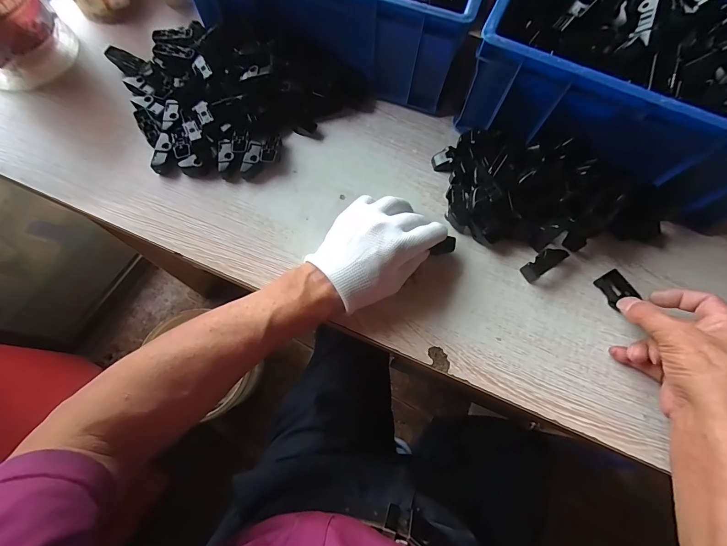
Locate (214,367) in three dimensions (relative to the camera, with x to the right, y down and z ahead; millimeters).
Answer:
(-127, 81, 297)

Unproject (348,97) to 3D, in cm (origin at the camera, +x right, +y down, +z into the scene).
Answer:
(-1.9, -22.2, 43.7)

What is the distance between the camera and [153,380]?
0.916ft

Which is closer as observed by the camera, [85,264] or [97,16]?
[97,16]

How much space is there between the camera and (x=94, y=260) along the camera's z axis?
110.1 cm

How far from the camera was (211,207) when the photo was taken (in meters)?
0.397

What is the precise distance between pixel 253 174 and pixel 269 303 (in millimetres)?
174

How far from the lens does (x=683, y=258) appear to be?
0.403 m

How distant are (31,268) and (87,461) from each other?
3.430 ft

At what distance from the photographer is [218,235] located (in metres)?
0.385

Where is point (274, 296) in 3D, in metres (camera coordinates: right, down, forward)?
(-0.082, 0.022, 0.320)

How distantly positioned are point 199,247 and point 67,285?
3.245ft

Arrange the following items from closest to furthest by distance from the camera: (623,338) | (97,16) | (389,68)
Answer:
(623,338)
(389,68)
(97,16)

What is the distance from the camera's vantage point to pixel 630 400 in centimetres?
34.8

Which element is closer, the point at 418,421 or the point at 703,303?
the point at 703,303

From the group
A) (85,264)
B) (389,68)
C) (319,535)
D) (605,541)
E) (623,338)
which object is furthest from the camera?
(85,264)

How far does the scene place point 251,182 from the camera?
409 mm

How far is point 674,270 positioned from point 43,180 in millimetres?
739

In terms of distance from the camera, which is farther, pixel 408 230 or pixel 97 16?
pixel 97 16

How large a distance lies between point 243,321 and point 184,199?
183mm

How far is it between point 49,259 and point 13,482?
1063 mm

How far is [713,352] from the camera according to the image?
0.274 metres

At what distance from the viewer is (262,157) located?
1.319 feet
